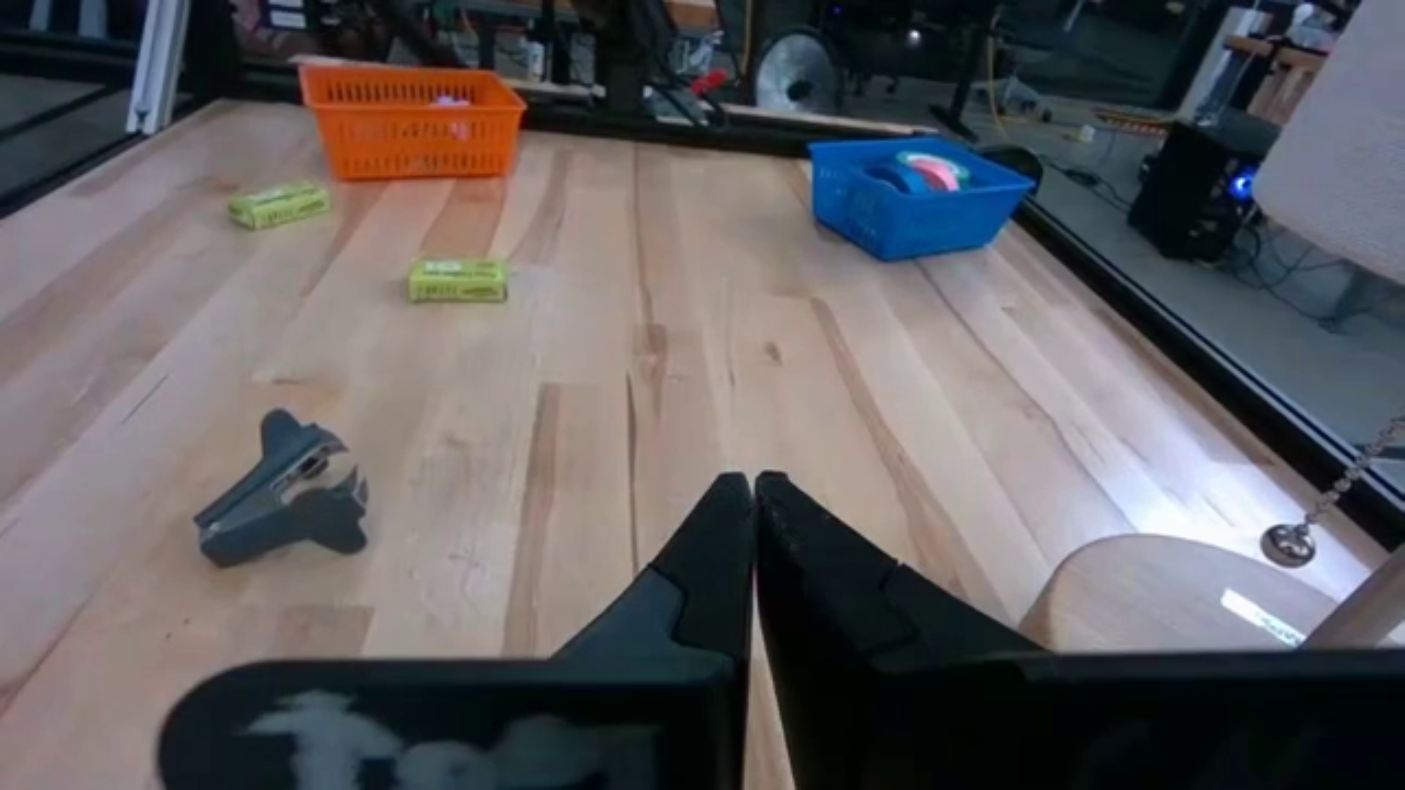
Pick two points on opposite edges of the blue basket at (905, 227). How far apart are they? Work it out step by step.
Physical size ≈ 15.8 cm
Edges: (813, 204), (1023, 193)
Size in pixels = √((1023 - 813)² + (204 - 193)²) = 210 px
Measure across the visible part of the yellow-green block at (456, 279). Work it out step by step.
Physical size ≈ 5.2 cm
Edges: (409, 279), (506, 279)
Size in pixels = 506 - 409 = 97 px
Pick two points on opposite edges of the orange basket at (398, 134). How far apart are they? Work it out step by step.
Physical size ≈ 13.8 cm
Edges: (319, 122), (519, 122)
Size in pixels = 519 - 319 = 200 px
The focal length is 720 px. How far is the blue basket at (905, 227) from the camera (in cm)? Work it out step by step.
Depth = focal length × physical size / size in pixels = 720 × 15.8 / 210 = 54.2 cm
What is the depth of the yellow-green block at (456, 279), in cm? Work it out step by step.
Depth = focal length × physical size / size in pixels = 720 × 5.2 / 97 = 38.6 cm
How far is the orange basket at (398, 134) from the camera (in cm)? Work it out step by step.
Depth = focal length × physical size / size in pixels = 720 × 13.8 / 200 = 49.7 cm
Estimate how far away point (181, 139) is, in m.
0.545
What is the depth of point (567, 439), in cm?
32.1
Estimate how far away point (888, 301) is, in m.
0.478
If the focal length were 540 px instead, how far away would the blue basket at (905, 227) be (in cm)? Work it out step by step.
Depth = focal length × physical size / size in pixels = 540 × 15.8 / 210 = 40.6 cm
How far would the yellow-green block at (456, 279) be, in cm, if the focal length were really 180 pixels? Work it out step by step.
Depth = focal length × physical size / size in pixels = 180 × 5.2 / 97 = 9.6 cm
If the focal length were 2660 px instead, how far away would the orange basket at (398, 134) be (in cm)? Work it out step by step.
Depth = focal length × physical size / size in pixels = 2660 × 13.8 / 200 = 183.5 cm
